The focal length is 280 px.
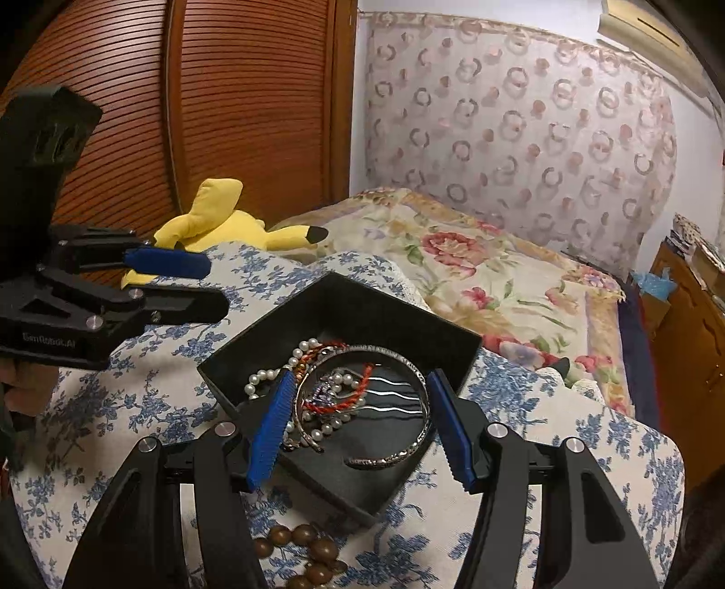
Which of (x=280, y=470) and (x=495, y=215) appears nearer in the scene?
(x=280, y=470)

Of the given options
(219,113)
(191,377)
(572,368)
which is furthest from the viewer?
(219,113)

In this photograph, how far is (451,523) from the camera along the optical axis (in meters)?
0.12

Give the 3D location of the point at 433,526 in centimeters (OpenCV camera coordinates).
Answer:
(4.3, 13.0, 12.2)

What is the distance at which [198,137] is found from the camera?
62.5 centimetres

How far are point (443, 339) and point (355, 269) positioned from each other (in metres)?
0.54

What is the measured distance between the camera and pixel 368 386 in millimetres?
200

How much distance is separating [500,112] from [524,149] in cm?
28.5

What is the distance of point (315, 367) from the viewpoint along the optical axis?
0.12m

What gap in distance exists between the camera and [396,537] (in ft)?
0.39

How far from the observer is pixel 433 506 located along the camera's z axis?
13.3 centimetres

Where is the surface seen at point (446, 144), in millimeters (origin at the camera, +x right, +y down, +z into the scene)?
(590, -1118, 1646)

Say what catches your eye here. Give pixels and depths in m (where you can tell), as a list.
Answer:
- pearl string (268, 376)
- black open box (399, 317): 0.195 m
- yellow plush toy (217, 217): 0.560 m
- silver bangle (409, 449)
- red bead bracelet (345, 404)

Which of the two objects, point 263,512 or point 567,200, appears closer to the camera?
point 263,512

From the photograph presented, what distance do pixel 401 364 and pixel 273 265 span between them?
0.832 ft

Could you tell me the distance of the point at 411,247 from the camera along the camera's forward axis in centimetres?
96.1

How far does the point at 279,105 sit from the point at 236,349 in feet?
3.40

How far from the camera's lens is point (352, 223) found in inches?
39.95
